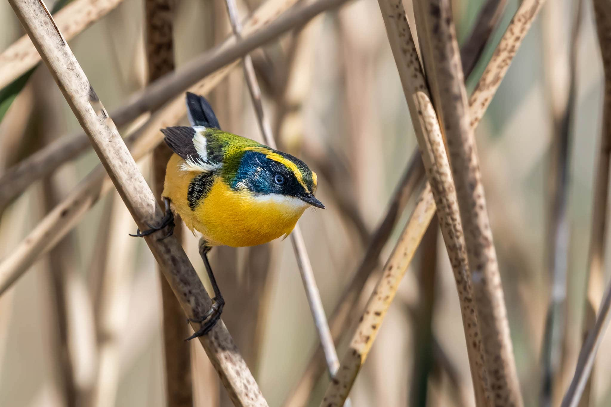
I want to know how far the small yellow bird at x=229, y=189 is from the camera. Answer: The depth is 10.3 in.
